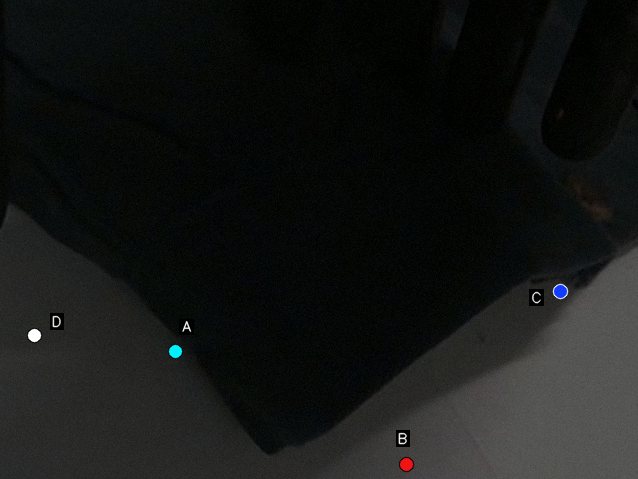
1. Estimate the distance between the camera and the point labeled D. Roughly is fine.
124 mm
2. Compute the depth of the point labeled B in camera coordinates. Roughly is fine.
149 mm
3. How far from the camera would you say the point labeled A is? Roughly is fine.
136 mm
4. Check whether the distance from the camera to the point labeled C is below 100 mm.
Nope
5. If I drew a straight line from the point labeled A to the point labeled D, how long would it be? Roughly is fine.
24 mm
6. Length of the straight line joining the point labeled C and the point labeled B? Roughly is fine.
93 mm
